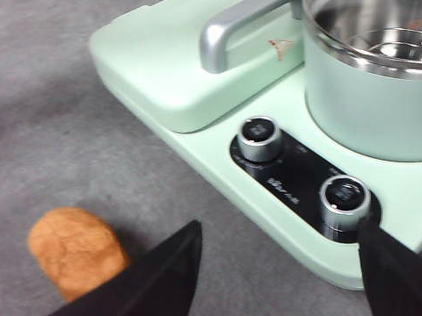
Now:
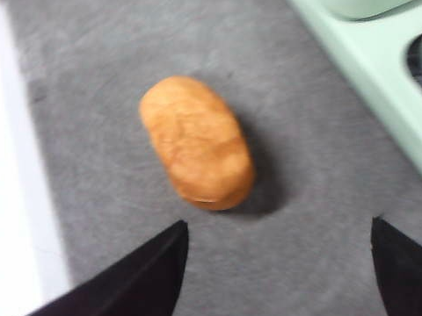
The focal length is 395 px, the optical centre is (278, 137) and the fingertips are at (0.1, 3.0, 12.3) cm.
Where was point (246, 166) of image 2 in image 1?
[122, 263]
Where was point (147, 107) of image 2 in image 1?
[33, 240]
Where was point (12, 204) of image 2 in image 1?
out of view
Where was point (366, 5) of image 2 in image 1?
[195, 121]
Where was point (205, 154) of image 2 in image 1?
[86, 263]
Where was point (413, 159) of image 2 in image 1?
[253, 221]
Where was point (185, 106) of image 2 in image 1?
[65, 230]
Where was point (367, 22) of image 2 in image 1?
[200, 132]
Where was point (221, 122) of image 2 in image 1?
[97, 234]
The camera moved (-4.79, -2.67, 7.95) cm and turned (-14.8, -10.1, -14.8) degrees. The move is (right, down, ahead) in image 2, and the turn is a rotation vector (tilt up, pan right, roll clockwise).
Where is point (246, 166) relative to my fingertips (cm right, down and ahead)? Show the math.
Same point in image 1: (122, 263)
Lens distortion: small
Without the rotation = (122, 263) rotated by (14.8, 10.1, 14.8) degrees = (190, 123)
Parallax in x = 190 - 246 = -56 px
Pixels from centre = 190 - 278 = -88 px
Depth = (focal length * move right - pixels from centre * move ahead) / parallax = (395 * (-4.79) - (-88) * 7.95) / (-56) = (-1892.05 - (-699.6)) / (-56) = -1192.45 / (-56) = 21.3 cm
Right of the camera = (x - centre x) * depth / focal length = (246 - 278) * 21.3 / 395 = -1.7 cm
Down from the camera = (y - centre y) * depth / focal length = (166 - 137) * 21.3 / 395 = 1.6 cm
From the fingertips = (right, down, depth) - fingertips = (-1.7, 1.6, 21.3) - (0.1, 3.0, 12.3) = (-1.8, -1.4, 9.0) cm
Would the fingertips close on that exact spot? no
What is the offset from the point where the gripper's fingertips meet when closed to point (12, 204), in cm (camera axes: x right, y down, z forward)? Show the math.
Same point in image 1: out of view, so can't triangulate
Depth ~ 25.9 cm
Right of the camera = (x - centre x) * depth / focal length = (12 - 278) * 25.9 / 395 = -17.4 cm
Down from the camera = (y - centre y) * depth / focal length = (204 - 137) * 25.9 / 395 = 4.4 cm
From the fingertips = (right, down, depth) - fingertips = (-17.4, 4.4, 25.9) - (0.1, 3.0, 12.3) = (-17.5, 1.4, 13.6) cm
Would the fingertips close on that exact spot? no
